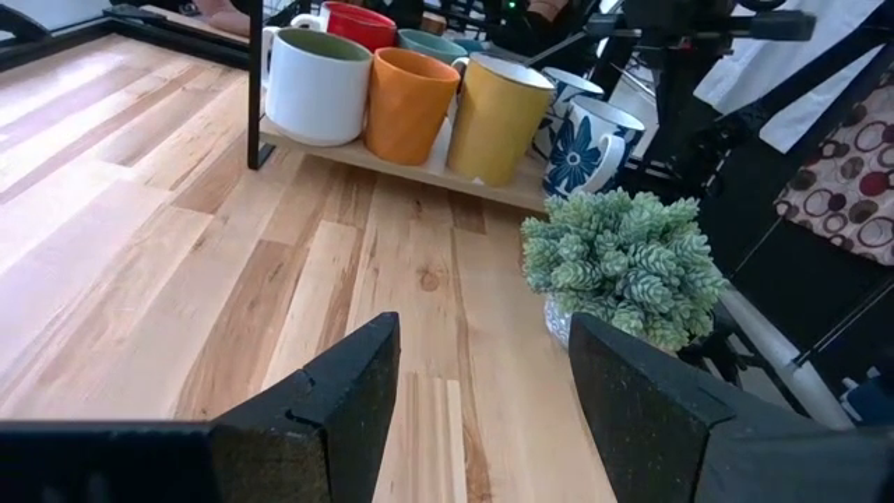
The physical length of the orange mug at <414, 83> comes to roughly 120 mm.
A grasp on the orange mug at <414, 83> requires a jaw opening of about 76 mm.
From the viewpoint of this photo, the orange mug at <414, 83> is 424 mm away.
In this photo, of the yellow mug at <507, 91> and the wooden board at <520, 194>, the more distant one is the wooden board.
